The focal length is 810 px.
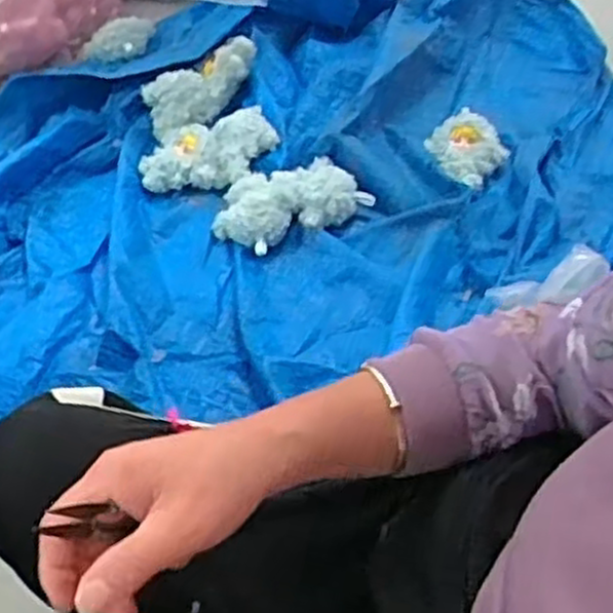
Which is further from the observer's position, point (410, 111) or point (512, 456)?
point (410, 111)

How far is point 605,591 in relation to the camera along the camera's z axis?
1.040 ft

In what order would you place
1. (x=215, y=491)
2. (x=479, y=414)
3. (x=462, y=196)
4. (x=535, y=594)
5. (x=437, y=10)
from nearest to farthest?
(x=535, y=594) → (x=215, y=491) → (x=479, y=414) → (x=462, y=196) → (x=437, y=10)

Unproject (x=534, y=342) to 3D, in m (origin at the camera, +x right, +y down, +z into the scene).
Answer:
(0.135, 0.021, 0.490)

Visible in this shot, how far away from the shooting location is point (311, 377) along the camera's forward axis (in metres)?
1.070

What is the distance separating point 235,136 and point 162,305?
30.7 cm

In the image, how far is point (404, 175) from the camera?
1243 mm

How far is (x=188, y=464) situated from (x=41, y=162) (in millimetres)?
951

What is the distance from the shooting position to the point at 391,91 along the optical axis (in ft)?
4.304

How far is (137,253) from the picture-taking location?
3.889 ft

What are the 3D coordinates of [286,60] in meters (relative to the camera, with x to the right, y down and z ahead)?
(-0.033, -0.417, 1.372)

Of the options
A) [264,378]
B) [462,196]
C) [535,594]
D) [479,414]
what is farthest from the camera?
[462,196]

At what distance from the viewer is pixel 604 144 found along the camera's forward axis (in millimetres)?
1262

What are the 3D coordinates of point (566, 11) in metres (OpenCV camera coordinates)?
(0.433, -0.493, 1.375)

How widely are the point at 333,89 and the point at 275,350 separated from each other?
509 mm

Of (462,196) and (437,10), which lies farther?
(437,10)

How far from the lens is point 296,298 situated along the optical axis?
1158mm

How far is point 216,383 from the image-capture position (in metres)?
1.083

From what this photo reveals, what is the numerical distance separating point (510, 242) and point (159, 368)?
0.531m

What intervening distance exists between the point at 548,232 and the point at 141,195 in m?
0.607

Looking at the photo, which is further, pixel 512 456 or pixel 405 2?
pixel 405 2

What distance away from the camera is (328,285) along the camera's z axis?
116.8cm

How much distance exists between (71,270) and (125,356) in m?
0.179
